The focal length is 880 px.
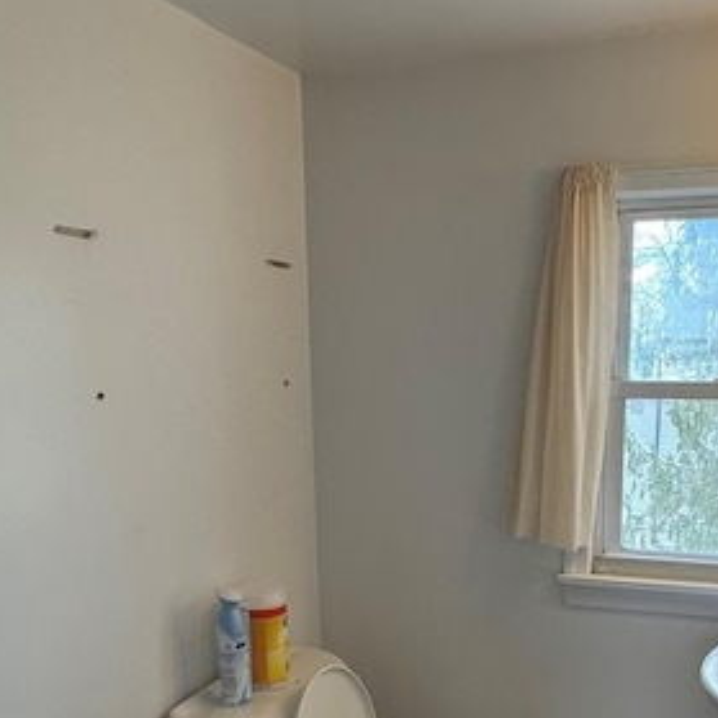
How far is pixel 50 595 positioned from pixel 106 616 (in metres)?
0.15

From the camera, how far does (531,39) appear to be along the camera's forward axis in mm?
2076

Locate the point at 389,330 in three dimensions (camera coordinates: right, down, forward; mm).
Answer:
(87, -57, 2279)

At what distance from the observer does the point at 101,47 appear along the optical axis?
5.88 ft

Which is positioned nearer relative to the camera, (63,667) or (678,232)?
(63,667)

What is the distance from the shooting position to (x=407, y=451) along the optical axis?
2259 millimetres

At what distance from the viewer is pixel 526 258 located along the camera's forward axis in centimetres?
212

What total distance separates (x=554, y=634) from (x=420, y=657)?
379mm

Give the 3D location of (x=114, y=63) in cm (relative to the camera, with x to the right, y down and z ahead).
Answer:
(-43, -51, 182)

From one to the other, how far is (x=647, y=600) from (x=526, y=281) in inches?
31.8

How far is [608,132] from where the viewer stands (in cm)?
204

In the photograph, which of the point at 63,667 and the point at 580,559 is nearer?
the point at 63,667

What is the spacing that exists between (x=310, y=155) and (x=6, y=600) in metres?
1.33

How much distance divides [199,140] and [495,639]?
1327 millimetres

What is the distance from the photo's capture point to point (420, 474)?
2.24m

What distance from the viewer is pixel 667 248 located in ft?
6.74

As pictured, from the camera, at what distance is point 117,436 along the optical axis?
175cm

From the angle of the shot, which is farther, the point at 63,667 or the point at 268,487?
the point at 268,487

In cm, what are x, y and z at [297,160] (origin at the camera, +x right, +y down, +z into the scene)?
(-14, -46, 236)

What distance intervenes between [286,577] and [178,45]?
3.92 feet

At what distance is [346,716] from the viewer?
1924 millimetres
